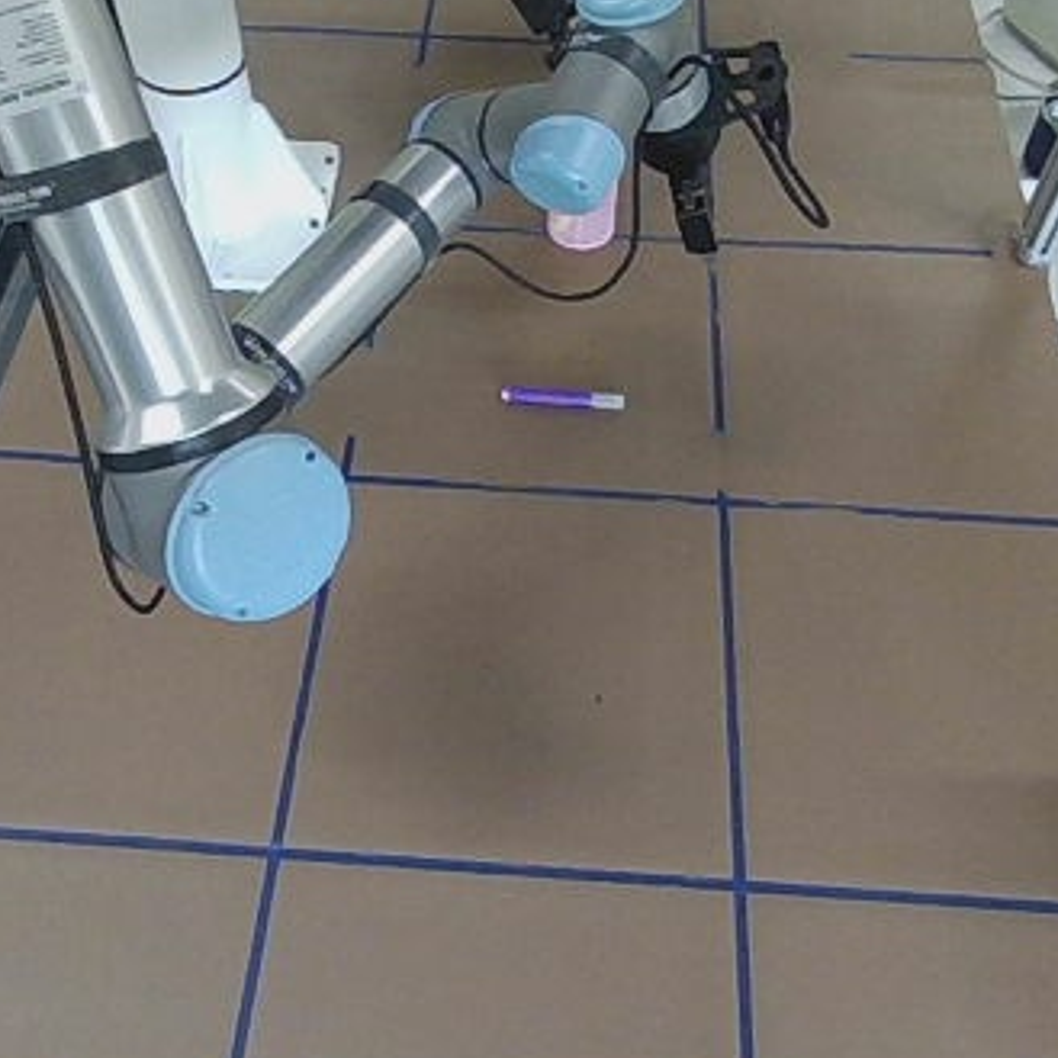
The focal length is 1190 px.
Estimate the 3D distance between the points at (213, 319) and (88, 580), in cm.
58.4
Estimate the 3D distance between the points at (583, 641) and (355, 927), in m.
0.34
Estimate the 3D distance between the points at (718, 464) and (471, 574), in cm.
29.9
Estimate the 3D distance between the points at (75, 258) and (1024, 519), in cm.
97.1
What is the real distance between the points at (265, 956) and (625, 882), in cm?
30.5
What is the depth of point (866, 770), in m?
1.07
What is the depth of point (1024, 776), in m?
1.06
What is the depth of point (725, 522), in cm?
122.1
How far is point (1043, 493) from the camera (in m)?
1.24
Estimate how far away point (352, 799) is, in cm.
105.2
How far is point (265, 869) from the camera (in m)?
1.01
